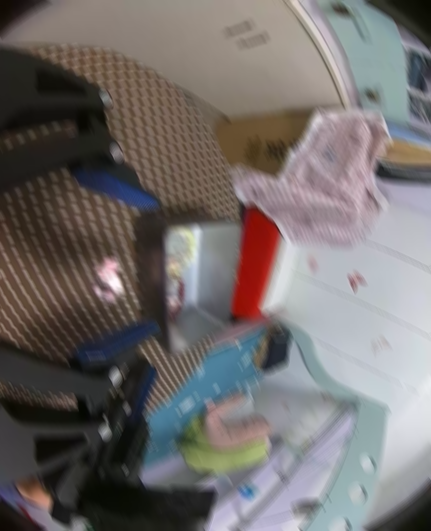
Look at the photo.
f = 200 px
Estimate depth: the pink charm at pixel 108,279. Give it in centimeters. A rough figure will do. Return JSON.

{"result_cm": 19}

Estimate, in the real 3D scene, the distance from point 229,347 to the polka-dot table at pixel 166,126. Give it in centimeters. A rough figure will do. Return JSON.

{"result_cm": 110}

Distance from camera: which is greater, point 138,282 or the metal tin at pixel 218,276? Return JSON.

{"result": "metal tin at pixel 218,276"}

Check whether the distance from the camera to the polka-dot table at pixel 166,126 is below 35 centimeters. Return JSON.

{"result": true}

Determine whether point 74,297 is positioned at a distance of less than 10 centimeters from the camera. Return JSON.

{"result": false}

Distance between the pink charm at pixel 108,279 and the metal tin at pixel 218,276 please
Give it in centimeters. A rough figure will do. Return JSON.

{"result_cm": 13}

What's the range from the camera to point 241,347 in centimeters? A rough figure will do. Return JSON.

{"result_cm": 119}

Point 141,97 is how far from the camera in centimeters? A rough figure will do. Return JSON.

{"result_cm": 15}

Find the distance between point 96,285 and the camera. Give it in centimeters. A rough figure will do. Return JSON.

{"result_cm": 19}

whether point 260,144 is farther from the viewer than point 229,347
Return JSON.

{"result": false}

